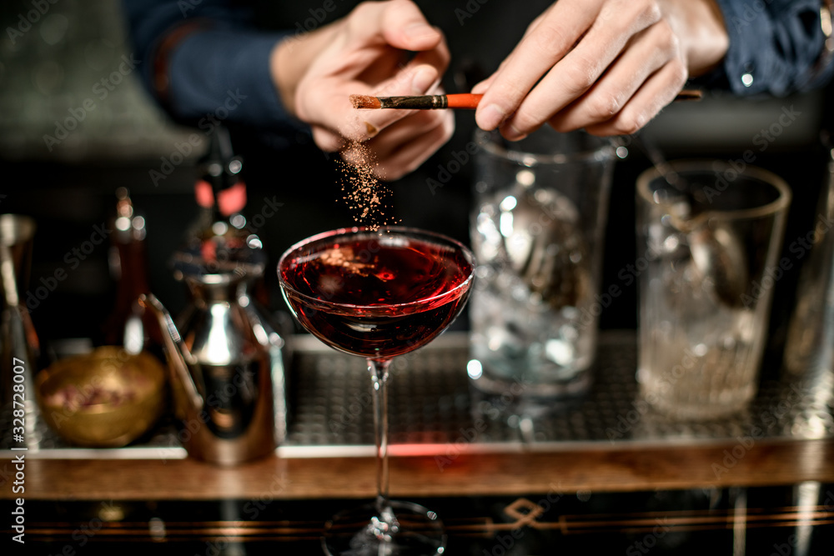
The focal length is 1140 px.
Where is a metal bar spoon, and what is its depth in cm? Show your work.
Position in the image: (705, 233)
Edge pixels: (635, 135), (741, 305)
Size in pixels = √((741 − 635)² + (305 − 135)²) = 200 px
True size ≈ 11.9 cm
Distance = focal length × true size ÷ size in pixels = 1140 × 11.9 ÷ 200 = 67.8 cm
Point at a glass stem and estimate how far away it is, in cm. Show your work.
Position in the image: (379, 431)
Edge pixels: (378, 359), (383, 514)
Size in pixels = √((383 − 378)² + (514 − 359)²) = 155 px
True size ≈ 7.8 cm
Distance = focal length × true size ÷ size in pixels = 1140 × 7.8 ÷ 155 = 57.4 cm
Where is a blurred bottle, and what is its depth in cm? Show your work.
Position in the image: (128, 278)
Edge pixels: (124, 187), (129, 353)
Size in pixels = √((129 − 124)² + (353 − 187)²) = 166 px
True size ≈ 10.4 cm
Distance = focal length × true size ÷ size in pixels = 1140 × 10.4 ÷ 166 = 71.4 cm
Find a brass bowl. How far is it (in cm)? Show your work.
Position in the image: (102, 396)
Edge pixels: (38, 403), (163, 389)
Size in pixels = √((163 − 38)² + (403 − 389)²) = 126 px
True size ≈ 7.3 cm
Distance = focal length × true size ÷ size in pixels = 1140 × 7.3 ÷ 126 = 66.0 cm
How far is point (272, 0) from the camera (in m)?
0.903
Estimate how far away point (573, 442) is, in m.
0.676
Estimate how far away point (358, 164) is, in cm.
56.8
